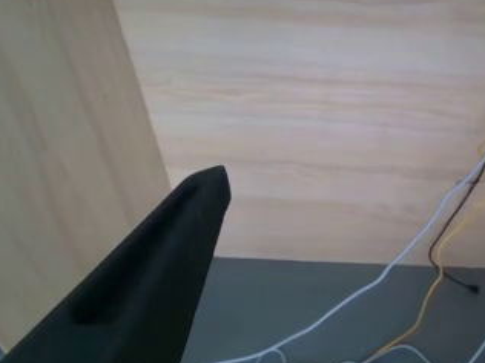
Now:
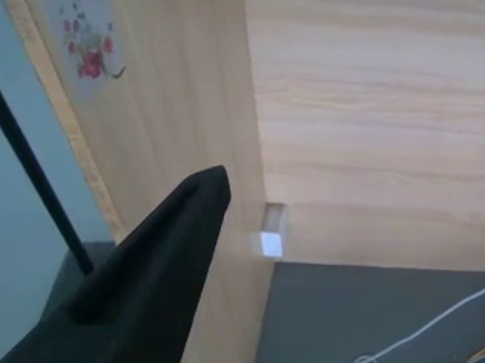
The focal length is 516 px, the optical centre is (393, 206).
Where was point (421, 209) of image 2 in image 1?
[327, 200]
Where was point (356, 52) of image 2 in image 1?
[231, 43]
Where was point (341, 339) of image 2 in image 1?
[250, 329]
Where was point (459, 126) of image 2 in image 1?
[348, 116]
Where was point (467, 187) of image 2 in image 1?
[369, 178]
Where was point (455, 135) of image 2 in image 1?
[345, 125]
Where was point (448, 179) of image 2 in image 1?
[349, 171]
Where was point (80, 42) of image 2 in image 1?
out of view
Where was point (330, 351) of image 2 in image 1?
[238, 341]
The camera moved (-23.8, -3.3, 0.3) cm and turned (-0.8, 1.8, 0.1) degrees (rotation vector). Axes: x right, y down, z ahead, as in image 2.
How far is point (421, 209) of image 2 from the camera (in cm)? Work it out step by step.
In image 1: (327, 200)
Lens distortion: small
Without the rotation = (327, 200) rotated by (0.8, -1.8, -0.1) degrees = (310, 193)
Shift in x = 310 − 421 = -111 px
Pixels from centre = 310 − 393 = -83 px
Depth = (focal length × move right − pixels from centre × move ahead) / shift = (516 × (-23.8) − (-83) × 0.3) / (-111) = (-12280.8 − (-24.9)) / (-111) = -12255.9 / (-111) = 110.4 cm
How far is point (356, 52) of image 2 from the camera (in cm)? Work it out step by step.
In image 1: (231, 43)
Lens distortion: small
Without the rotation = (231, 43) rotated by (0.8, -1.8, -0.1) degrees = (212, 34)
Shift in x = 212 − 356 = -144 px
Pixels from centre = 212 − 393 = -181 px
Depth = (focal length × move right − pixels from centre × move ahead) / shift = (516 × (-23.8) − (-181) × 0.3) / (-144) = (-12280.8 − (-54.3)) / (-144) = -12226.5 / (-144) = 84.9 cm
